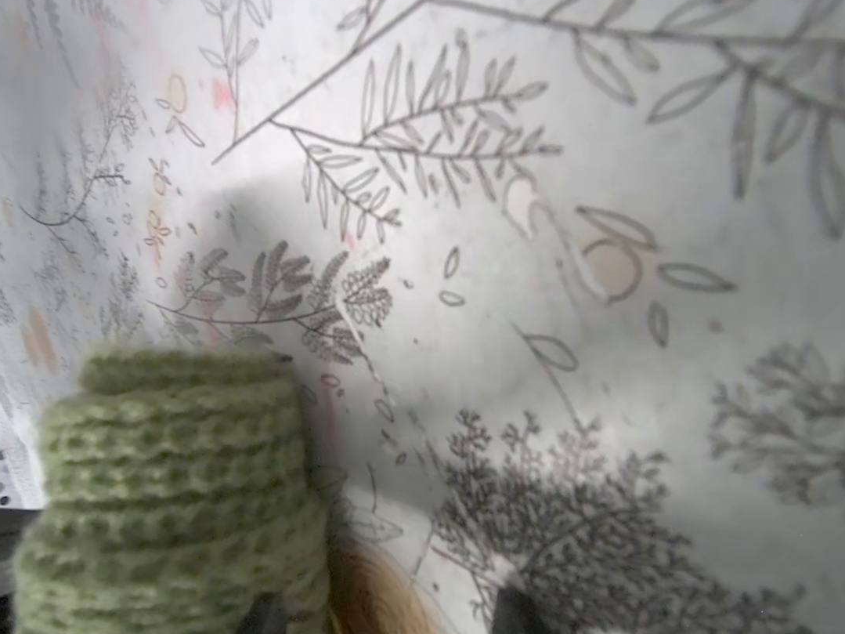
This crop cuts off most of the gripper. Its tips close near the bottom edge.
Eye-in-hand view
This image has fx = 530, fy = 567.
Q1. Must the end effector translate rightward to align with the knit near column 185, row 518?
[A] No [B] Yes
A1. A

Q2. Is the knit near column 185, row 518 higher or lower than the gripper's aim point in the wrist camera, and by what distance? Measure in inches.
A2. up 0.5 inches

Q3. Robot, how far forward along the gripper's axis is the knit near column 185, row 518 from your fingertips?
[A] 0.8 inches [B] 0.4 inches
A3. B

